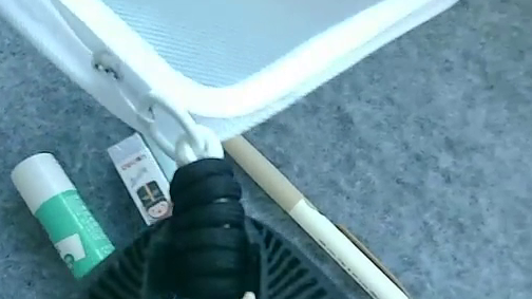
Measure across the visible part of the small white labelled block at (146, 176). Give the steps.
Real size ≈ 1.6 cm
Edge pixels: (127, 187), (160, 169)
Size in the image = √((160 - 127)² + (187 - 169)²) = 38 px
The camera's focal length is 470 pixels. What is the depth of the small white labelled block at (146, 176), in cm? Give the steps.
Depth = focal length × real size / size in the image = 470 × 1.6 / 38 = 19.8 cm
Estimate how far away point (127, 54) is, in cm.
13.6
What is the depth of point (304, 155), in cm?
22.2
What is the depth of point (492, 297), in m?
0.20
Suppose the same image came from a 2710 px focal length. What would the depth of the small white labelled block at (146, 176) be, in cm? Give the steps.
Depth = focal length × real size / size in the image = 2710 × 1.6 / 38 = 114.1 cm
